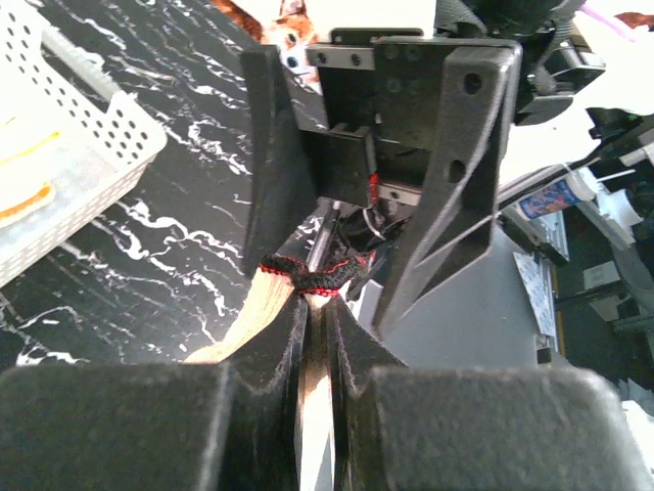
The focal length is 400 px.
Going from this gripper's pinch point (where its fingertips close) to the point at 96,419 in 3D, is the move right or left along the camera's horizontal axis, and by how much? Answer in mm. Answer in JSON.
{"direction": "left", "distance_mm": 17}

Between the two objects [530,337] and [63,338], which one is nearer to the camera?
[63,338]

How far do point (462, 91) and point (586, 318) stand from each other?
128.94 inches

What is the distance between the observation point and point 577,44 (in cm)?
27.4

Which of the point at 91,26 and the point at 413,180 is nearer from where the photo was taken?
the point at 413,180

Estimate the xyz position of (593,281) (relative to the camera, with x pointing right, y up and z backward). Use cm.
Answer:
(207.9, -24.7, -300.6)

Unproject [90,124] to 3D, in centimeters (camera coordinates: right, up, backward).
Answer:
(-22.9, 12.5, -39.7)

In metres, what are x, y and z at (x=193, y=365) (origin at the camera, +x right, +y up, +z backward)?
(-0.011, -0.010, -0.035)

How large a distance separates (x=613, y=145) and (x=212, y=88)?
1.637 feet

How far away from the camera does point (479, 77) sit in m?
0.146

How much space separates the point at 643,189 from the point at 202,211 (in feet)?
4.394

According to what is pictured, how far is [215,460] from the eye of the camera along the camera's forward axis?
34mm

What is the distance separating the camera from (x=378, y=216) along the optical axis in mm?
503

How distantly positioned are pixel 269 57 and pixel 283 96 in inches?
0.81

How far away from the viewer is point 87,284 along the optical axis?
1.192 feet

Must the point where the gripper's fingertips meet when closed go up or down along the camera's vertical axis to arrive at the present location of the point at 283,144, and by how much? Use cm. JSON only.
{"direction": "up", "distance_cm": 7.5}

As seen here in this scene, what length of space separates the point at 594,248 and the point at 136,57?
361.2 cm

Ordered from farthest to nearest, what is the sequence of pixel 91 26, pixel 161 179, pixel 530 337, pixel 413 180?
pixel 530 337 > pixel 91 26 > pixel 161 179 > pixel 413 180

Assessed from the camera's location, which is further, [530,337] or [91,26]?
[530,337]

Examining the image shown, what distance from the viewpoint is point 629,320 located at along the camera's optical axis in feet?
9.831

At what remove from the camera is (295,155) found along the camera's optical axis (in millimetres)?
226

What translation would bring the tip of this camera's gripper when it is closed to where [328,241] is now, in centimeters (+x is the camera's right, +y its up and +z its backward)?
(1.4, 2.9, -41.3)

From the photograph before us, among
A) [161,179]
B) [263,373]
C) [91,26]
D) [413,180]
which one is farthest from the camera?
[91,26]

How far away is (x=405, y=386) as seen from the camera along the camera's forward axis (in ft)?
0.109

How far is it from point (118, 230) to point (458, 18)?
0.353 m

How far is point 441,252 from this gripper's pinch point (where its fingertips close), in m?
0.076

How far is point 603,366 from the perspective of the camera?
104.16 inches
